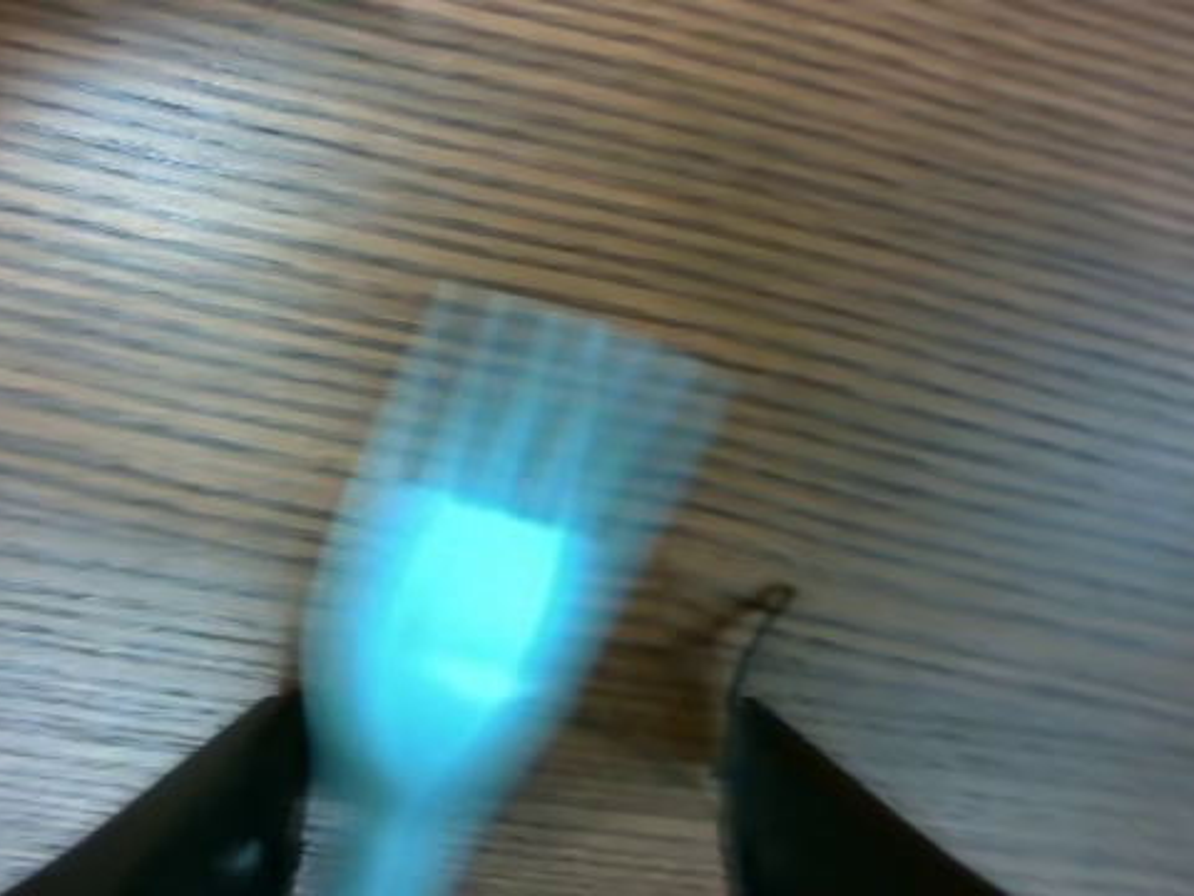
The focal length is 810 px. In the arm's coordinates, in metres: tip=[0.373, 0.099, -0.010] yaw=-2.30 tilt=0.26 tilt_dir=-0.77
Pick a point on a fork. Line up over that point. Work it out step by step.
Fork: pixel (513, 508)
Going straight down, the gripper lands at: (511, 730)
Offset right in the image ≈ 0.000 m
Offset up in the image ≈ 0.028 m
Image right, in the arm's axes = (cos(yaw), sin(yaw)) = (cos(-2.30), sin(-2.30)) = (-0.666, -0.746)
Image up, in the arm's axes = (-sin(yaw), cos(yaw)) = (0.746, -0.666)
Move = offset right × image right + offset up × image up = 0.000 × (-0.666, -0.746) + 0.028 × (0.746, -0.666) = (0.021, -0.019) m
Goal = tip + move = (0.373, 0.099) + (0.021, -0.019) = (0.394, 0.080) m
Length of the move = √(0.021² + (-0.019)²) = 0.028 m
Lined up to begin with (within 0.02 m)? 0.028 ≥ 0.02, so no
